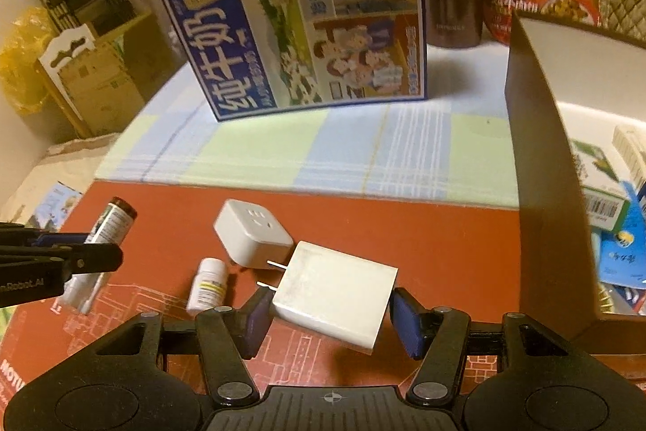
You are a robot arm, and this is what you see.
Query: Picture this frame reflected across its horizontal center line. On which side of the smart plug, right or left, does the spray bottle at 110,224 land?
Result: Left
Query: If the image were mirrored left-to-right, which side would the spray bottle at 110,224 be on relative to the smart plug, left or right?
Result: Right
Query: If the red noodle bowl at 533,2 slid sideways at a constant speed, which way, right or left, would get it out of the photo later?
Result: Left
Query: Which half of the picture would contain the part of the brown open box at 543,173, right or left, after a flip that keeps the left and right edges where they are?
Result: Right
